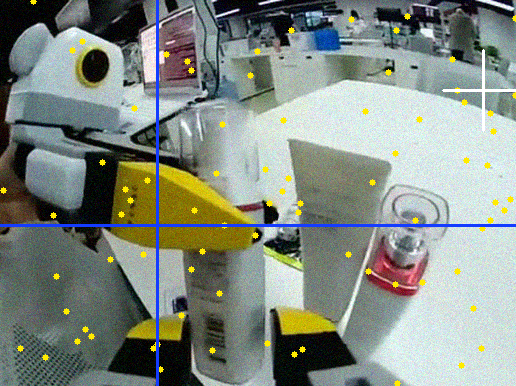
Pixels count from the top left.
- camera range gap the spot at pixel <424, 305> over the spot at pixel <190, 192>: 5.4 inches
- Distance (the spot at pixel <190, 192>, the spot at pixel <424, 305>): 10.8 inches
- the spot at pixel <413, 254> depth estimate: 4.6 inches
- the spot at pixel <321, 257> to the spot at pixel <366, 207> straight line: 2.2 inches
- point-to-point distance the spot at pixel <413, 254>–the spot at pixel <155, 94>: 31.8 inches
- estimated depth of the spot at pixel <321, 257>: 6.5 inches
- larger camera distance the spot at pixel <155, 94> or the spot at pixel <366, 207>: The spot at pixel <155, 94>
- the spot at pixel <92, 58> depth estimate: 4.4 inches
